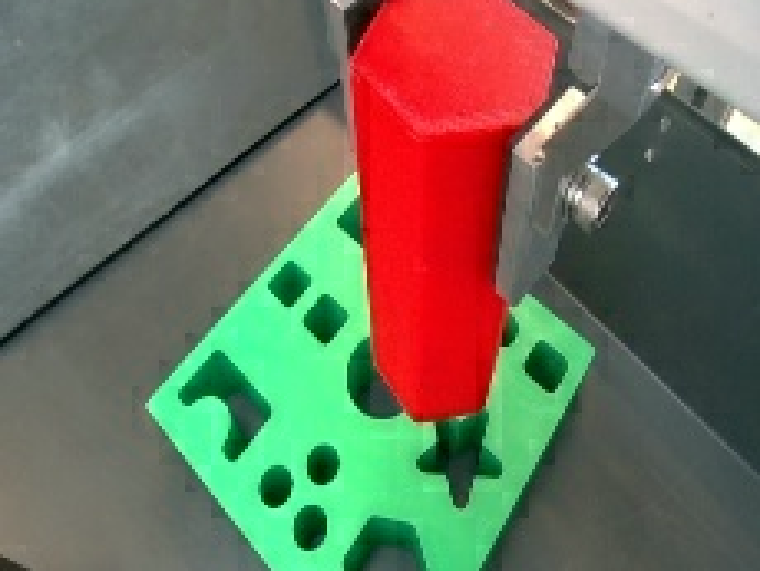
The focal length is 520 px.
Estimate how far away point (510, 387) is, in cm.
36.1
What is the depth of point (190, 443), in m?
0.342
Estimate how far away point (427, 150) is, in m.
0.114
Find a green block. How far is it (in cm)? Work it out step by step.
Location: (279, 410)
Edges: (236, 307), (495, 537)
Size in pixels = √((495 - 236)² + (537 - 307)²) = 346 px
Physical size ≈ 22.3 cm
Depth = focal length · physical size / size in pixels = 520 · 22.3 / 346 = 33.5 cm
